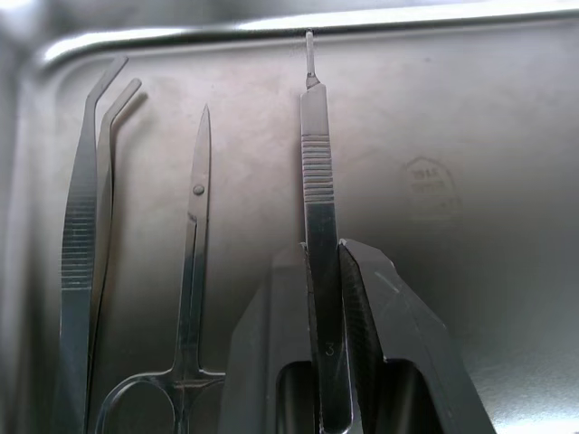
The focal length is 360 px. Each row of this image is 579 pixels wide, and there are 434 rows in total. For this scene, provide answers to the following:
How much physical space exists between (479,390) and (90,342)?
10.7 cm

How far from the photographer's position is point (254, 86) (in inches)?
5.18

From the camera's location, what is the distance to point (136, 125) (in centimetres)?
12.4

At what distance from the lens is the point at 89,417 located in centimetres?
9.2

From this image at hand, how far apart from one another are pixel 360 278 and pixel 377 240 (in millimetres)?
39

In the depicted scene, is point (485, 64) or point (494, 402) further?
point (485, 64)

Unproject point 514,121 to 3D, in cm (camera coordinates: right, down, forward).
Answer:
(8.4, -3.6, 13.1)

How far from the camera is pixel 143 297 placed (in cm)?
10.4

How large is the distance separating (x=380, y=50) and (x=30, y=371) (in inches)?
6.11

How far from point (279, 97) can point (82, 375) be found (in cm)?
10.6

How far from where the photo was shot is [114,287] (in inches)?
4.08

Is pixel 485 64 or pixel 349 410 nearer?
pixel 349 410

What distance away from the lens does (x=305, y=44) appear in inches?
5.35

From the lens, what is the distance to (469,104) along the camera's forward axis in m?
0.134

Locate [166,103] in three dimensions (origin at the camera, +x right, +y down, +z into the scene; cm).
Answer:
(-4.5, -4.1, 12.8)

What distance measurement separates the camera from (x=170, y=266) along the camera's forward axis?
0.358ft

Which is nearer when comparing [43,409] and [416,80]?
[43,409]

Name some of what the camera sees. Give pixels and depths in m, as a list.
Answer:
- tray floor (453,182): 0.121 m
- scalpel handle (317,182): 0.116 m
